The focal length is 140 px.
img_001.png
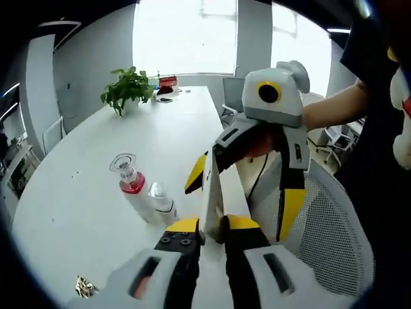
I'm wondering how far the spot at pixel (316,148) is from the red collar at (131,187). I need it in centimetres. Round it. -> 286cm.
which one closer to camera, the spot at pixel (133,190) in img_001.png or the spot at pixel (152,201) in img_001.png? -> The spot at pixel (133,190) in img_001.png.
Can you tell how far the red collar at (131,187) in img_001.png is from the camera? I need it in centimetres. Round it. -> 18cm.
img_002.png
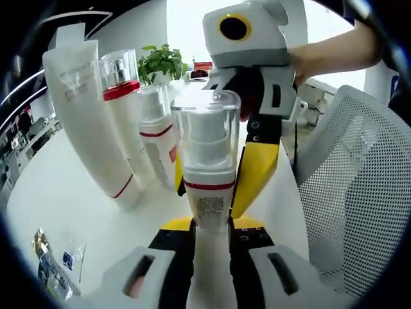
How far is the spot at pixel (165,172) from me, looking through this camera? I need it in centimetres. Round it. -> 14cm.
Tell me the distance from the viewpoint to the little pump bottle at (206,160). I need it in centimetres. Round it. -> 6cm.
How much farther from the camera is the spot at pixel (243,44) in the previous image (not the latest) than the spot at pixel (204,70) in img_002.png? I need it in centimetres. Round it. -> 38cm.
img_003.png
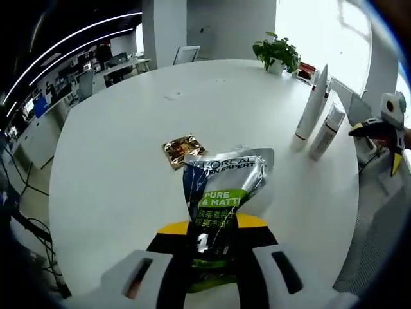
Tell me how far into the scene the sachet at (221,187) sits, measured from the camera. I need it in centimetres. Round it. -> 12cm.
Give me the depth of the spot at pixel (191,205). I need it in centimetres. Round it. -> 12cm.
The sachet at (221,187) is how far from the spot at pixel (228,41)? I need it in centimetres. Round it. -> 315cm.
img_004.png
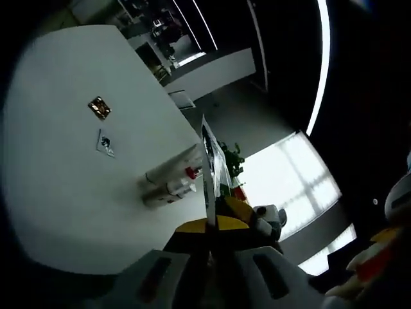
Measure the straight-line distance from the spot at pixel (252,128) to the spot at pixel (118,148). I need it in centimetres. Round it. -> 301cm.
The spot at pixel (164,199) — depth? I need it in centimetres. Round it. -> 30cm.
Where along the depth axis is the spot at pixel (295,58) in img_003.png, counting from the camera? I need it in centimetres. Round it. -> 63cm.
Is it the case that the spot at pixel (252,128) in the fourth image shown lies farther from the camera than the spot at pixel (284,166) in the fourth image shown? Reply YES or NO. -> YES.
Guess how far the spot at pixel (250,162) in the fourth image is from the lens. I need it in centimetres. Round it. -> 271cm.
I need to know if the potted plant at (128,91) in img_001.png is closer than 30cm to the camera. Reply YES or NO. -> NO.
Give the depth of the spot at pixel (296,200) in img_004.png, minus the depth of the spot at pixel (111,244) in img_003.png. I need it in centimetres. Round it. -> 193cm.
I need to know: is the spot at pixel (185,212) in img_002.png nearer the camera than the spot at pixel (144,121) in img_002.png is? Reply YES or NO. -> NO.
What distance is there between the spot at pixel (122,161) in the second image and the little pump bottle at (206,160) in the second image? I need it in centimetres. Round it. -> 11cm.
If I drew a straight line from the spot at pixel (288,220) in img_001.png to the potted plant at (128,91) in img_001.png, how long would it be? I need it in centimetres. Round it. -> 94cm.
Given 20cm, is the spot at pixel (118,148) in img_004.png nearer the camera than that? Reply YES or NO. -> NO.
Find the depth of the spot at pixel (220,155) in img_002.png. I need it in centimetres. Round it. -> 6cm.
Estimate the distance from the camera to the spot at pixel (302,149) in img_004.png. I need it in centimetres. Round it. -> 238cm.
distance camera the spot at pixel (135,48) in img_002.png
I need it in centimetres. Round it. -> 176cm.
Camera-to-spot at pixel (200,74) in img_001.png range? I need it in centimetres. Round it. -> 205cm.
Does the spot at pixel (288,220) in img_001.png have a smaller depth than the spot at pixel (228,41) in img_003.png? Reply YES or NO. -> YES.
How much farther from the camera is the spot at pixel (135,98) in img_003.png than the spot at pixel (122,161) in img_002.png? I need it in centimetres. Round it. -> 29cm.
